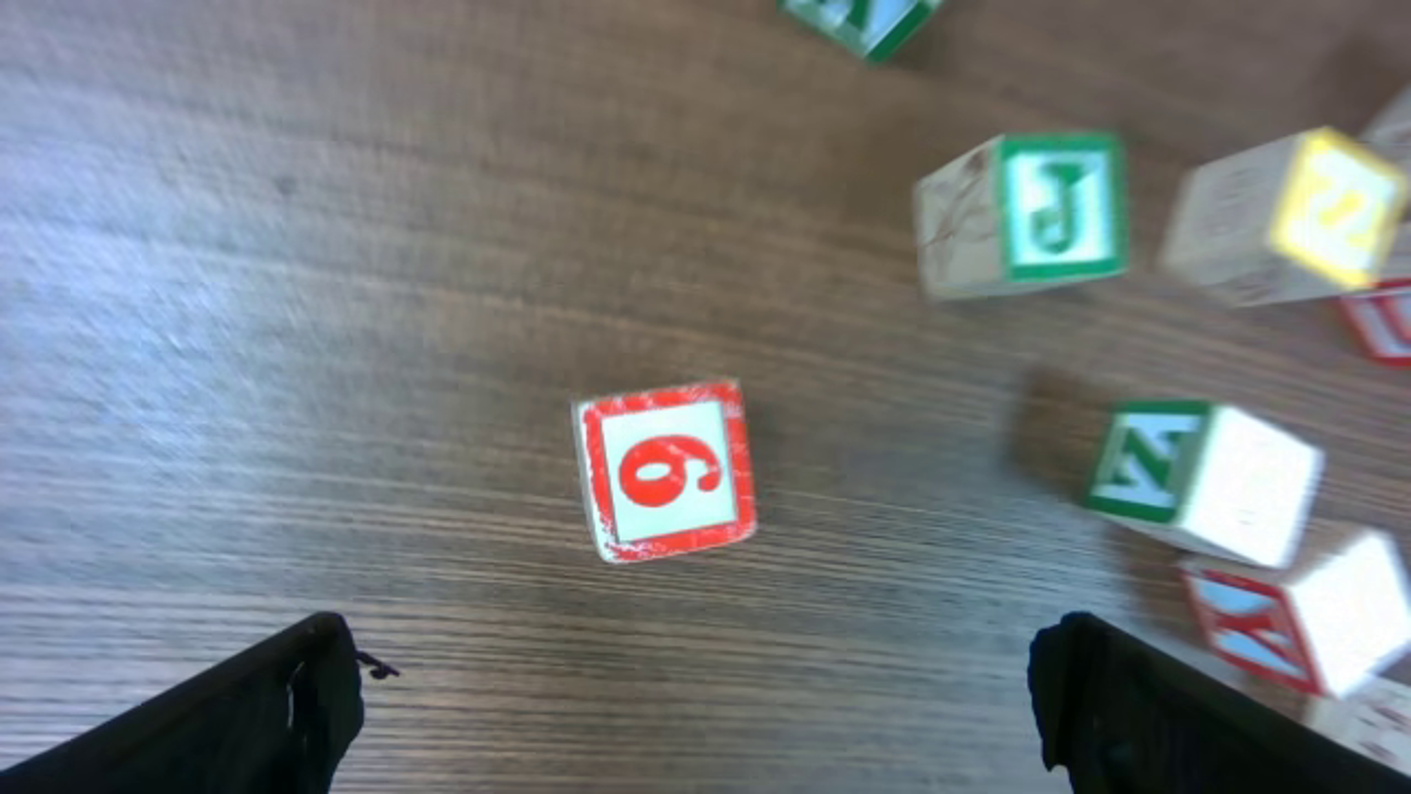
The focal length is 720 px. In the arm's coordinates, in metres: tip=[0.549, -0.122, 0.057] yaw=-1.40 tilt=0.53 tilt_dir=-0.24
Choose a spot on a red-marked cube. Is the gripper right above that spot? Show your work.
Red-marked cube: pixel (664, 442)
Where the gripper would land: (632, 552)
Offset right in the image ≈ 0.002 m
Offset up in the image ≈ 0.027 m
Image right, in the arm's axes = (cos(yaw), sin(yaw)) = (cos(-1.40), sin(-1.40)) = (0.170, -0.985)
Image up, in the arm's axes = (-sin(yaw), cos(yaw)) = (0.985, 0.170)
Move = offset right * image right + offset up * image up = 0.002 * (0.170, -0.985) + 0.027 * (0.985, 0.170) = (0.027, 0.003) m
New position = tip + move = (0.549, -0.122) + (0.027, 0.003) = (0.576, -0.119) m
Length of the move = sqrt(0.027^2 + 0.003^2) = 0.027 m
Lined up (within 0.02 m)? 0.027 >= 0.02, so no
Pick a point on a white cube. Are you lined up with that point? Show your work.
White cube: pixel (1306, 625)
Where the gripper would land: (632, 552)
Offset right in the image ≈ 0.156 m
Offset up in the image ≈ -0.017 m
Image right, in the arm's axes = (cos(yaw), sin(yaw)) = (cos(-1.40), sin(-1.40)) = (0.170, -0.985)
Image up, in the arm's axes = (-sin(yaw), cos(yaw)) = (0.985, 0.170)
Move = offset right * image right + offset up * image up = 0.156 * (0.170, -0.985) + (-0.017) * (0.985, 0.170) = (0.010, -0.157) m
New position = tip + move = (0.549, -0.122) + (0.010, -0.157) = (0.559, -0.279) m
Length of the move = sqrt(0.010^2 + (-0.157)^2) = 0.157 m
Lined up (within 0.02 m)? 0.157 >= 0.02, so no
